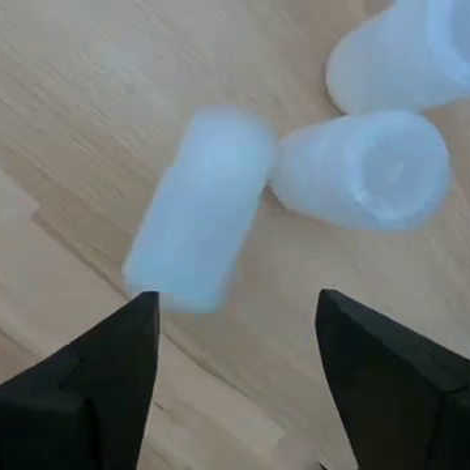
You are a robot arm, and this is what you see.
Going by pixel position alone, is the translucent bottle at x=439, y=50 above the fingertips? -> yes
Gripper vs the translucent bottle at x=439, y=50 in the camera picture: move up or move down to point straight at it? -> up
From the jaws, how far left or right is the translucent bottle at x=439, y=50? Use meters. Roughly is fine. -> right 0.05
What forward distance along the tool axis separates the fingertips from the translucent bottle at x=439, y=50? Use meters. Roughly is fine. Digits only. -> 0.02
